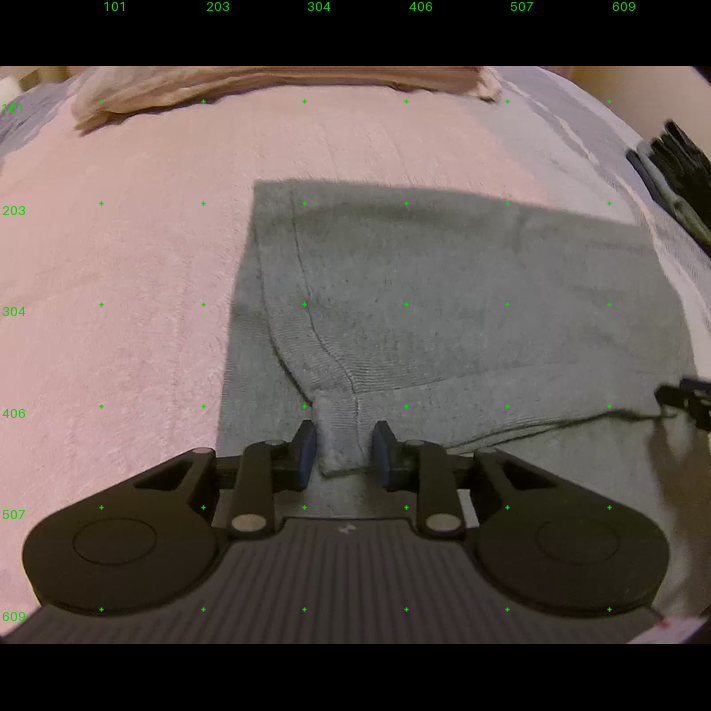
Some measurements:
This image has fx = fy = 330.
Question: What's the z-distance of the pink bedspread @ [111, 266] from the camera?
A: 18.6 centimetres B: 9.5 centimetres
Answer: A

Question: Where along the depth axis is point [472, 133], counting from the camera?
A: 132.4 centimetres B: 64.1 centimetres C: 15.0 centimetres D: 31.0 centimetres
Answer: D

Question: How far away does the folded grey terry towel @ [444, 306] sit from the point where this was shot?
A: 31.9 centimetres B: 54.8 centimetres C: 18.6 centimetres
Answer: C

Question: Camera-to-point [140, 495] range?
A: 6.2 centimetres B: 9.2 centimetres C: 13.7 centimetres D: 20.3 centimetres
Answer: A

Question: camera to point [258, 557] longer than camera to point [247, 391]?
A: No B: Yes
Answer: A

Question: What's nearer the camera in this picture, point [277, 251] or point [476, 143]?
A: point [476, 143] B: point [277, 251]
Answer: B

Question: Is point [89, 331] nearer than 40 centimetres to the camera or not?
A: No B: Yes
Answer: B

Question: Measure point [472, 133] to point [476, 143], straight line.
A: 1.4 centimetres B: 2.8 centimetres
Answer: B

